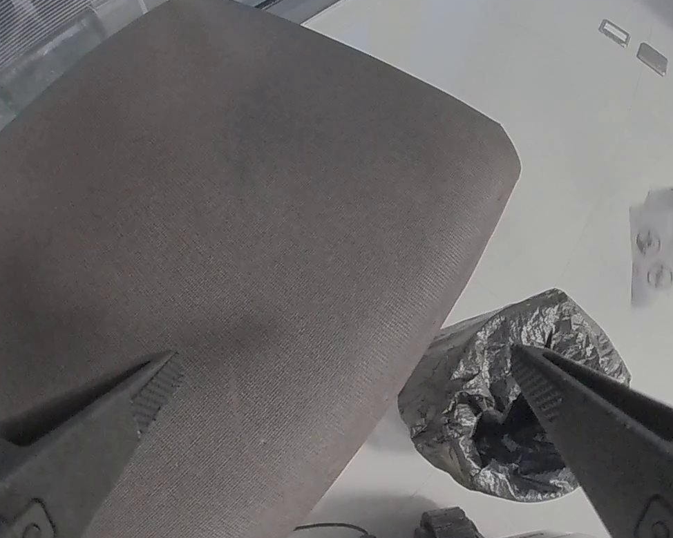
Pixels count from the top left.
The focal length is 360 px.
Question: Give the 3D distance separating the surface at (425,56) and the surface at (553,458).
Answer: Approximately 888 millimeters.

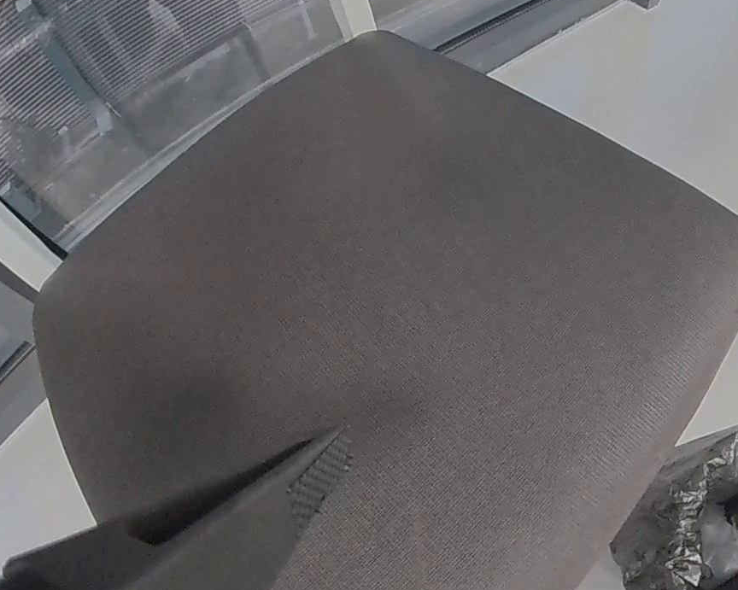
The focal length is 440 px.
Question: Give the 3D distance separating the surface at (694,96) and the surface at (730,151).
Answer: Approximately 172 millimeters.

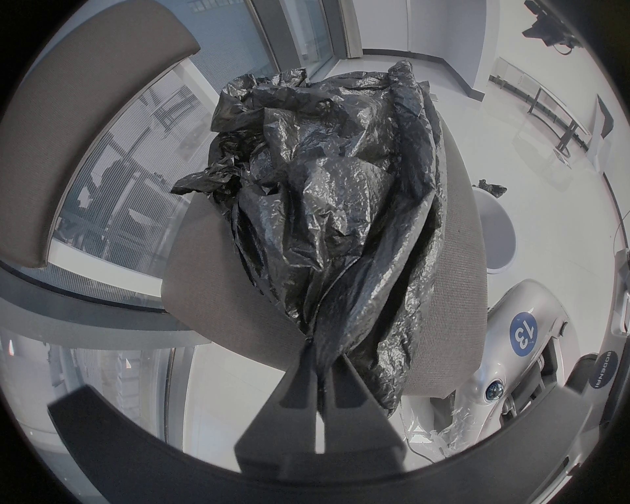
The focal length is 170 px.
Question: Give the 3D distance separating the surface at (275,374) and the surface at (459,303).
Answer: Approximately 605 millimeters.

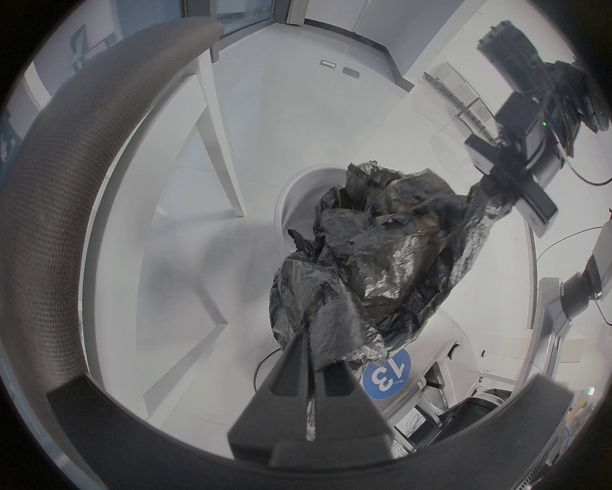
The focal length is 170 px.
Question: Give the 3D distance separating the surface at (304,159) and the surface at (367,121).
Answer: Approximately 471 millimeters.

